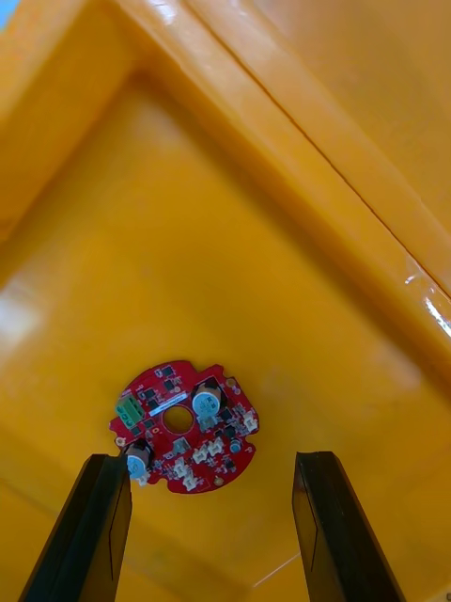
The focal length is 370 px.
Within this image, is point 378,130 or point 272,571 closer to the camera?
point 378,130

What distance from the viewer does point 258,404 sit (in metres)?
0.24

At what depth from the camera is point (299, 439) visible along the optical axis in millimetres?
248

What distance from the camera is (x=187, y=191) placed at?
19.9cm

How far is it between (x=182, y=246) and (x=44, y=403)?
0.14m

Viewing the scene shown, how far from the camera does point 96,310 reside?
0.719 ft

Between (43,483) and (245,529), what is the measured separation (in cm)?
15.1

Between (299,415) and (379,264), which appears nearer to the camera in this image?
(379,264)

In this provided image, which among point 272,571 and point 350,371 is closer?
point 350,371

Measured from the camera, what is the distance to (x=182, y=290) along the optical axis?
0.21 metres

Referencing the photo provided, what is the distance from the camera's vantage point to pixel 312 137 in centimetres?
13.1

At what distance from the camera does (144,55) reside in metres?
0.16

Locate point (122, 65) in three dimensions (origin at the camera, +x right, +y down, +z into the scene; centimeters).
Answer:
(-4.4, -10.5, 17.0)

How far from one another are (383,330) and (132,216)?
16.3 cm

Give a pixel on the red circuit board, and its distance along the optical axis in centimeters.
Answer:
(183, 429), 23.5 centimeters

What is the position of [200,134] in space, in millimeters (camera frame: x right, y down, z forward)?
(-8, -81, 190)

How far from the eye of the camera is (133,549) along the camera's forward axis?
279 mm

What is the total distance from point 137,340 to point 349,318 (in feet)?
0.42
